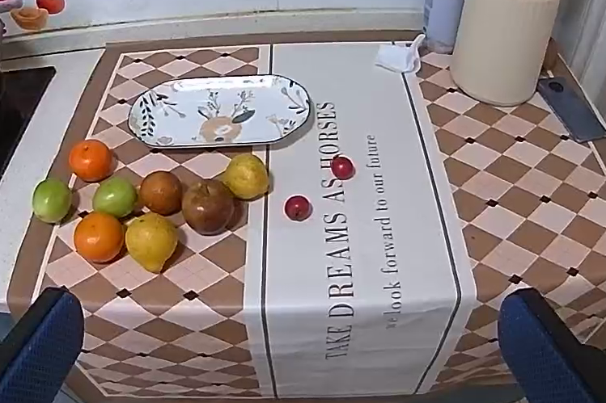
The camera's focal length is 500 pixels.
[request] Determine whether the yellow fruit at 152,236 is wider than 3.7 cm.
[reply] Yep
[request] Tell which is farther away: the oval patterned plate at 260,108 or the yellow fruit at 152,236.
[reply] oval patterned plate
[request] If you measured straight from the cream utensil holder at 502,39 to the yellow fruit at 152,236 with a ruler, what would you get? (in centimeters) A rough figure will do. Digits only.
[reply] 56
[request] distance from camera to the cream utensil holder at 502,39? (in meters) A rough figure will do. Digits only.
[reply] 0.69
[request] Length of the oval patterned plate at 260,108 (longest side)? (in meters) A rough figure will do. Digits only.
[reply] 0.28
